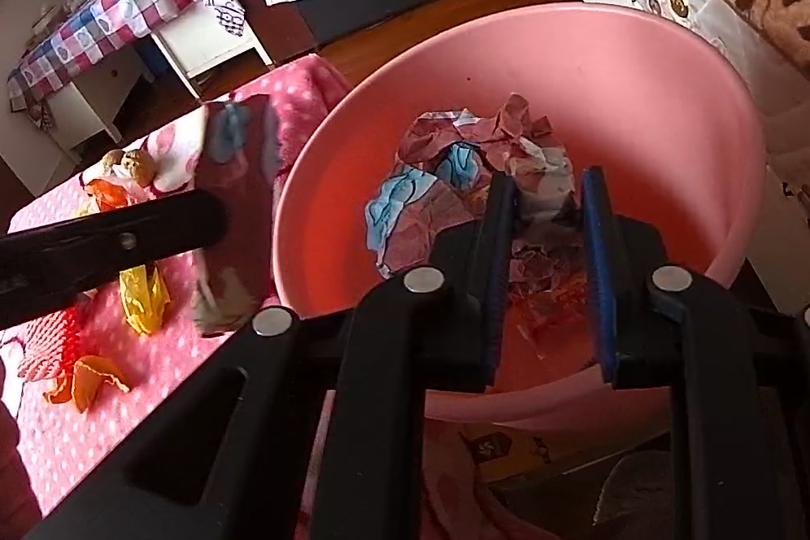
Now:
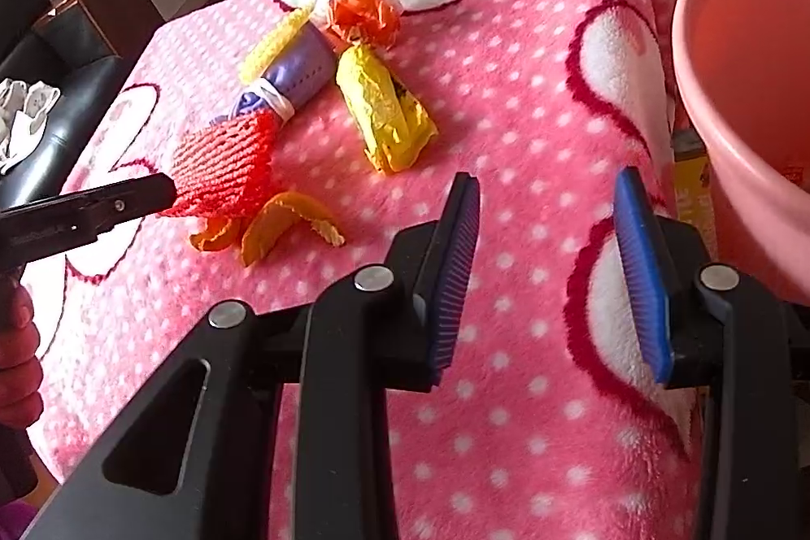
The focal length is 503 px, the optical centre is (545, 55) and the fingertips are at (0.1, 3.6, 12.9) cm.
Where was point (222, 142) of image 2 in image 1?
[47, 321]
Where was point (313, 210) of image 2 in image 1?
[105, 368]
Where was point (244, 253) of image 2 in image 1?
[76, 403]
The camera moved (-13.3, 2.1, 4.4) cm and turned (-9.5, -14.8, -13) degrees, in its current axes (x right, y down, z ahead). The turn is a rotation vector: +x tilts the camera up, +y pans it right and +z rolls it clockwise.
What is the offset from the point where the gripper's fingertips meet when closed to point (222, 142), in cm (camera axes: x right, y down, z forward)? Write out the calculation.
Match in image 1: (47, 321)
Lens distortion: too large to triangulate
Depth: about 22.7 cm
Right of the camera: about -17.4 cm
Down from the camera: about 4.7 cm
From the fingertips = (right, down, depth) - fingertips = (-17.4, 4.7, 22.7) - (0.1, 3.6, 12.9) = (-17.5, 1.1, 9.8) cm
If I closed now, would that point be between the fingertips? no
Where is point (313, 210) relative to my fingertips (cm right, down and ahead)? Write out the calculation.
Match in image 1: (105, 368)
Lens distortion: too large to triangulate
Depth: about 20.4 cm
Right of the camera: about -10.6 cm
Down from the camera: about 7.0 cm
From the fingertips = (right, down, depth) - fingertips = (-10.6, 7.0, 20.4) - (0.1, 3.6, 12.9) = (-10.7, 3.4, 7.5) cm
If I closed now, would that point be between the fingertips? no
